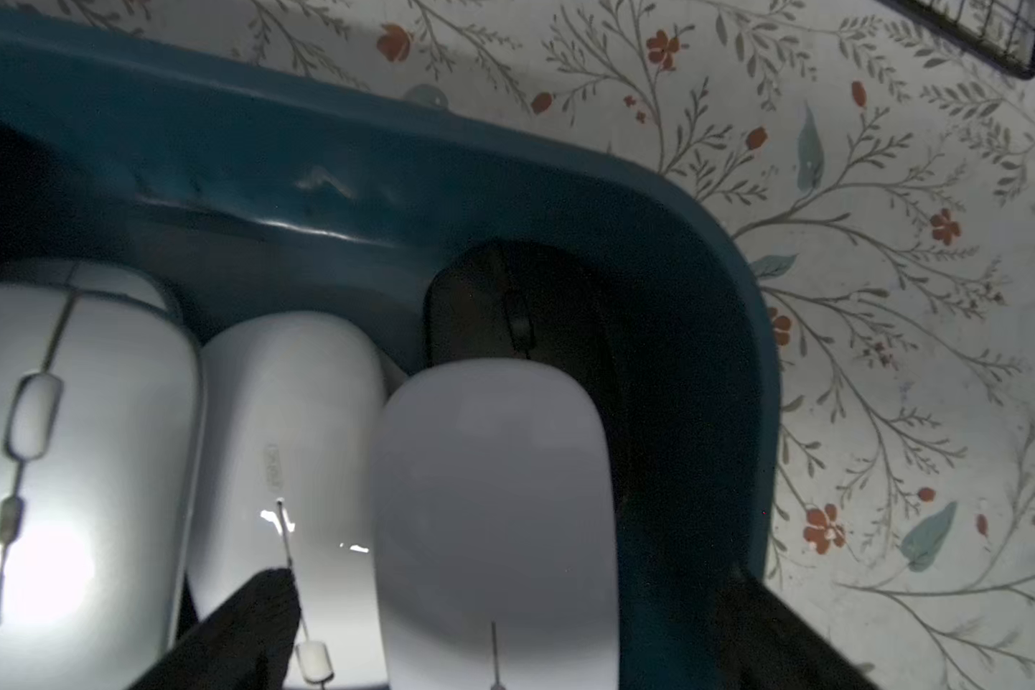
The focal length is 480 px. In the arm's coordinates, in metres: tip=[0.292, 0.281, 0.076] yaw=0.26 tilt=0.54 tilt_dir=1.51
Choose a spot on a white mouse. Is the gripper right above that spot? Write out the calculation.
White mouse: pixel (499, 496)
Spot straight below the gripper: (501, 562)
Offset right in the picture: about -0.001 m
Offset up in the picture: about 0.014 m
Picture right, in the arm's axes = (cos(yaw), sin(yaw)) = (cos(0.26), sin(0.26)) = (0.966, 0.257)
Picture up, in the arm's axes = (-sin(yaw), cos(yaw)) = (-0.257, 0.966)
Move = offset right * picture right + offset up * picture up = -0.001 * (0.966, 0.257) + 0.014 * (-0.257, 0.966) = (-0.005, 0.013) m
Target = tip + move = (0.292, 0.281) + (-0.005, 0.013) = (0.287, 0.294) m
Length of the move = sqrt((-0.005)^2 + 0.013^2) = 0.014 m
Lined up (within 0.02 m)? 0.014 < 0.02, so yes
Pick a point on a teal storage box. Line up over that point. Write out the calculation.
Teal storage box: pixel (304, 146)
Spot straight below the gripper: (501, 562)
Offset right in the picture: about -0.047 m
Offset up in the picture: about 0.089 m
Picture right, in the arm's axes = (cos(yaw), sin(yaw)) = (cos(0.26), sin(0.26)) = (0.966, 0.257)
Picture up, in the arm's axes = (-sin(yaw), cos(yaw)) = (-0.257, 0.966)
Move = offset right * picture right + offset up * picture up = -0.047 * (0.966, 0.257) + 0.089 * (-0.257, 0.966) = (-0.068, 0.074) m
Target = tip + move = (0.292, 0.281) + (-0.068, 0.074) = (0.224, 0.355) m
Length of the move = sqrt((-0.068)^2 + 0.074^2) = 0.100 m
Already lined up (within 0.02 m)? 0.100 >= 0.02, so no
